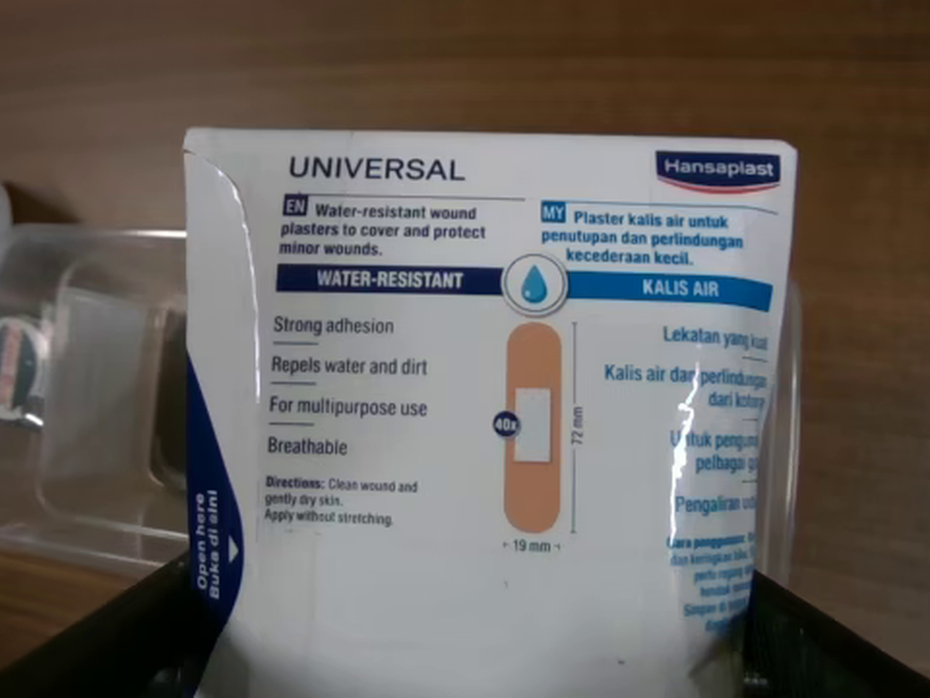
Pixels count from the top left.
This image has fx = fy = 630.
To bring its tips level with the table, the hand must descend twenty-one centimetres.
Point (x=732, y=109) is zero centimetres above the table.
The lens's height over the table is thirty-one centimetres.
